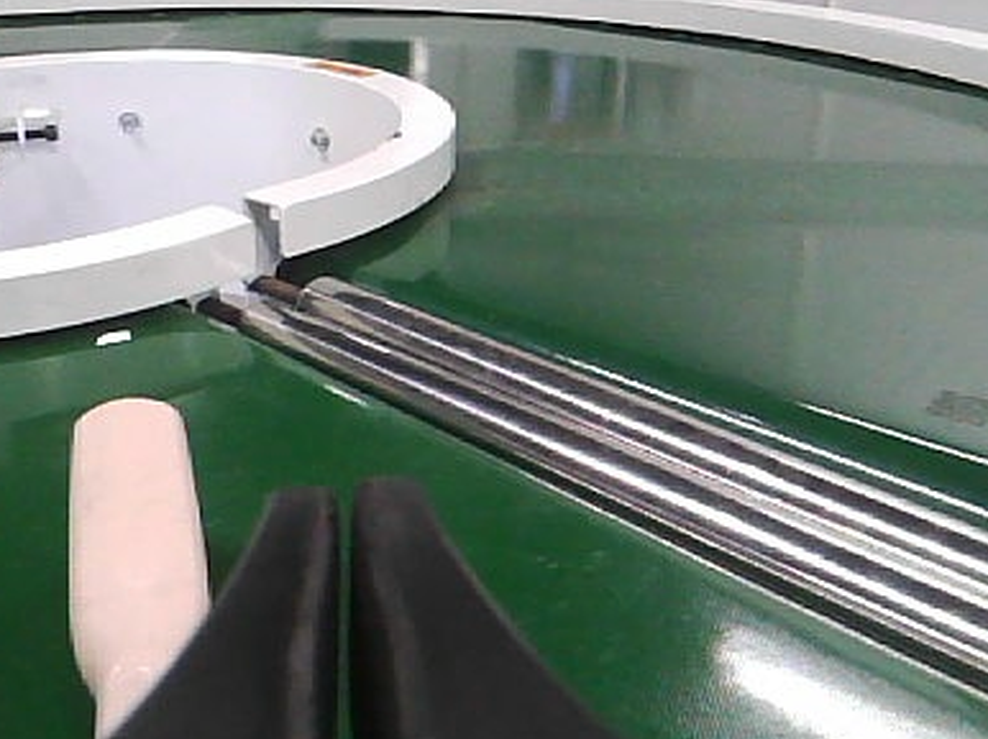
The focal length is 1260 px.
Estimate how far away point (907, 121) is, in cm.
100.2
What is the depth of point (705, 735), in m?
0.359
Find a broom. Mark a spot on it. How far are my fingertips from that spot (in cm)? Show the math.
Where the fingertips would meet: at (332, 577), depth ≈ 12.0 cm
Broom: at (136, 545), depth ≈ 35.2 cm
Ahead = object depth − fingertip depth = 35.2 − 12.0 = 23.2 cm
Right of the fingertips ≈ -5.4 cm
Down from the fingertips ≈ 4.9 cm
Total distance = √(ahead² + right² + down²) = √(23.2² + (-5.4)² + 4.9²) = 24.3 cm
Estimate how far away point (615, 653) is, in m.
0.395
